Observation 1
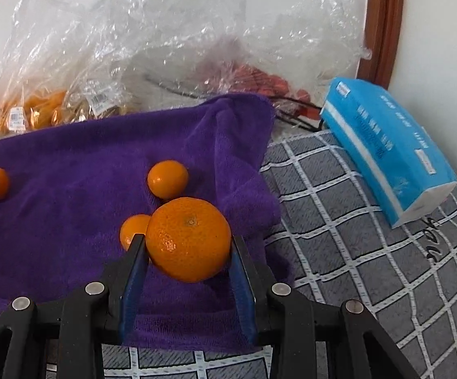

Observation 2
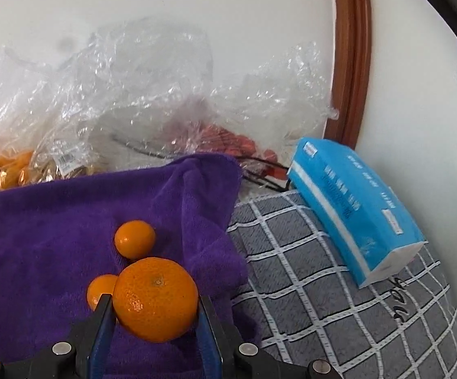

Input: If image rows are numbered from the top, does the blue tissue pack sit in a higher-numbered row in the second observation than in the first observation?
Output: Yes
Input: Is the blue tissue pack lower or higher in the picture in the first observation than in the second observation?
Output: Higher
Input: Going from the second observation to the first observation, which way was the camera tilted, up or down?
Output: Down
